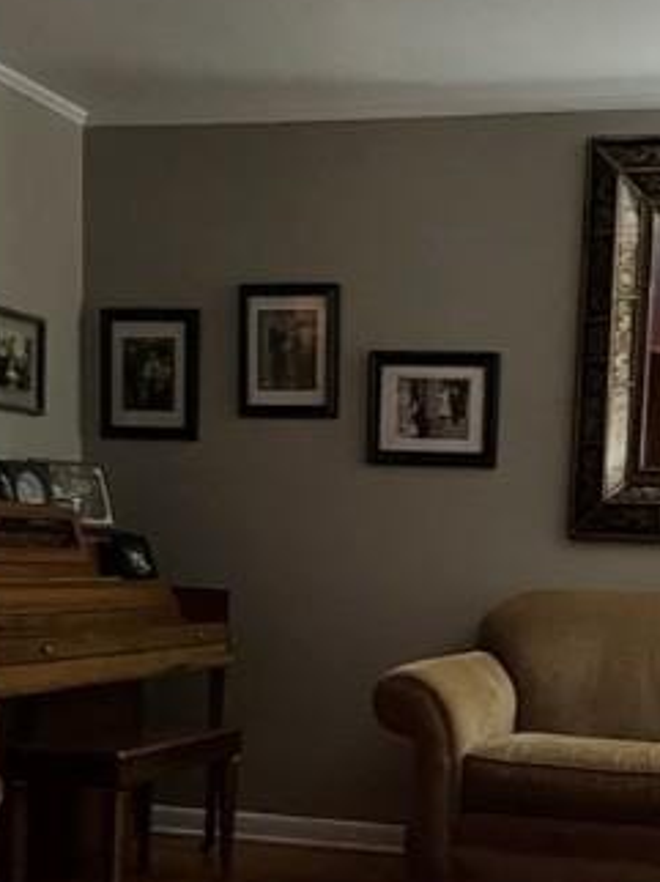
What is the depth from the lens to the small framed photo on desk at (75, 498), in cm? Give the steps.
Edge pixels: (83, 461), (83, 526)
True size across the view: about 21.2 cm
Apparent size = 526 - 461 = 65 px
Focal length: about 1470 px
Distance from the camera = focal length * true size / apparent size = 1470 * 21.2 / 65 = 479.4 cm
